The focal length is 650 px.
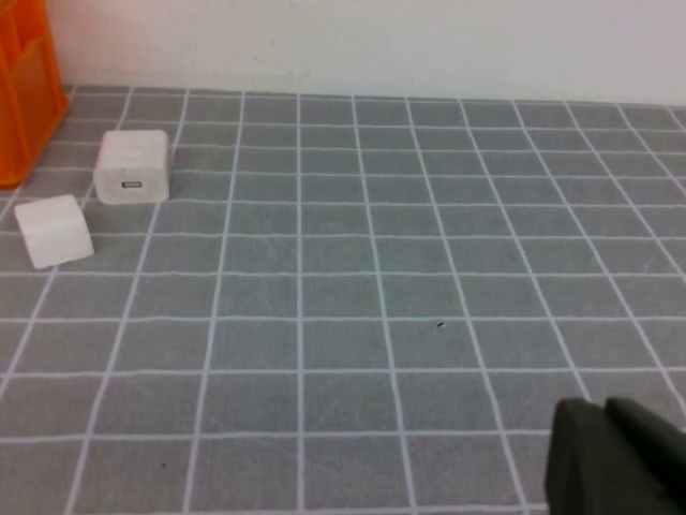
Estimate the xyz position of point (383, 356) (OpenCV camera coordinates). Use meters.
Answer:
(0.025, 0.051, 0.388)

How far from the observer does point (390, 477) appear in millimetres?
329

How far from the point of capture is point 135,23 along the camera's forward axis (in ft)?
1.955

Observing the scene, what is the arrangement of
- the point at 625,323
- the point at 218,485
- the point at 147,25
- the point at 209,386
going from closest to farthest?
the point at 218,485, the point at 209,386, the point at 625,323, the point at 147,25

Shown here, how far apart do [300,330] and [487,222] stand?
0.190 meters

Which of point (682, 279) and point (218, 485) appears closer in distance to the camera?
point (218, 485)

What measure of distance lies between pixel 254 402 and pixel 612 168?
1.322 feet

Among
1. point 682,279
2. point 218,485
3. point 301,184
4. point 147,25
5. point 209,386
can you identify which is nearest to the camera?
point 218,485

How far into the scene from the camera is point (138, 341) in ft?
1.253

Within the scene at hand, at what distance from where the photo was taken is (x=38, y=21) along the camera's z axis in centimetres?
50.5

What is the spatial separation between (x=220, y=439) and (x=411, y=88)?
44.5 cm

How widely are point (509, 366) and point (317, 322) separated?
4.70 inches

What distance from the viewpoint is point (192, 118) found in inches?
23.36

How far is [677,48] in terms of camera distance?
65.4 cm

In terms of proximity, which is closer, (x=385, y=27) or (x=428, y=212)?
(x=428, y=212)

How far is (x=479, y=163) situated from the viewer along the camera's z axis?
0.573 meters

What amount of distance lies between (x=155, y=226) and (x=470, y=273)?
8.89 inches

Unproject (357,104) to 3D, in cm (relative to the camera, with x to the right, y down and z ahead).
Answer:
(1.7, -16.4, 64.0)

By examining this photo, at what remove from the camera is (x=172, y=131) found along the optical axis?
573 mm

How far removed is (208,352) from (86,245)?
4.84 inches

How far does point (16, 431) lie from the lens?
33.0 centimetres

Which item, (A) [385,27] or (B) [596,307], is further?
(A) [385,27]

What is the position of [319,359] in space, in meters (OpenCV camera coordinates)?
(-0.012, 0.052, 0.382)
